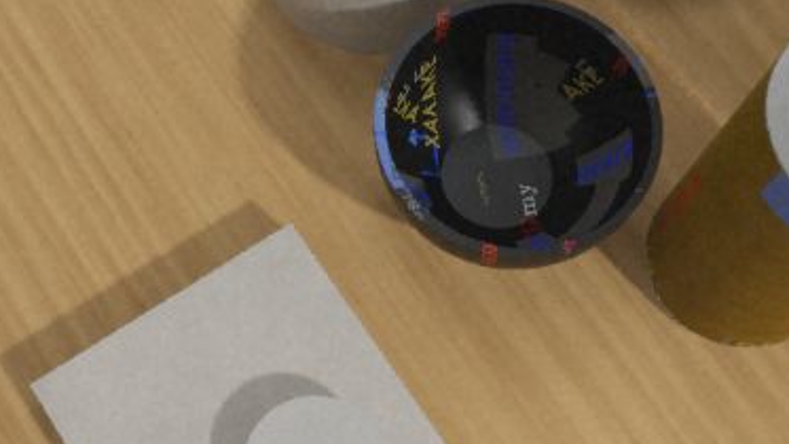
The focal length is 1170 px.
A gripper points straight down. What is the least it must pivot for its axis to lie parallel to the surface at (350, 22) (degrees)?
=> 0
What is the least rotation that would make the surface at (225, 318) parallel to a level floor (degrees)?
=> 0
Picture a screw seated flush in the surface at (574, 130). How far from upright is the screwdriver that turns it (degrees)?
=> 47
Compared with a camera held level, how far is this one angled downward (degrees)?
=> 69
